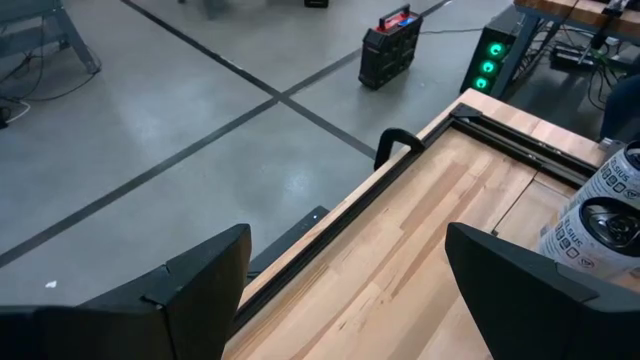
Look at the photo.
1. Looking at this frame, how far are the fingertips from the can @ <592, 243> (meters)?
It's 0.239 m.
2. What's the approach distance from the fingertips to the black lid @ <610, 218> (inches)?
About 5.2 in, forward only.
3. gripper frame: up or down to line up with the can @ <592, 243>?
Move the gripper down.
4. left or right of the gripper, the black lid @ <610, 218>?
I'm going with right.
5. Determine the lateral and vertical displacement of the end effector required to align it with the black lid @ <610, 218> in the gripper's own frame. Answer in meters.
Go 0.216 m right and 0.057 m down.
